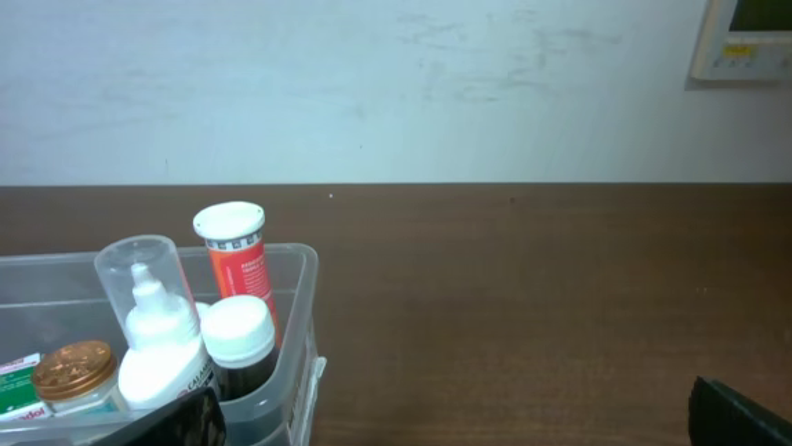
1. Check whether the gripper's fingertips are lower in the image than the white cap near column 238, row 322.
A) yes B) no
A
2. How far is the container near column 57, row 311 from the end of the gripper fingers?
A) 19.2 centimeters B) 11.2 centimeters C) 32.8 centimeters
C
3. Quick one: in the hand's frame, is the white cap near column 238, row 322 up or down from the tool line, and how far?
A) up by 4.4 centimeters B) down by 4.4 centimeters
B
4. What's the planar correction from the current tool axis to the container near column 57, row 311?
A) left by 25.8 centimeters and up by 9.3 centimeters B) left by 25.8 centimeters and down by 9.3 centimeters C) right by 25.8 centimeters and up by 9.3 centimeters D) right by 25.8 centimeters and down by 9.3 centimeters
B
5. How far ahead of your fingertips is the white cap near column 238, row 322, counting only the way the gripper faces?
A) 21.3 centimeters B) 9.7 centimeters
B
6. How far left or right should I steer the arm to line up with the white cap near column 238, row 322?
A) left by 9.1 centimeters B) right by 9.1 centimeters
A
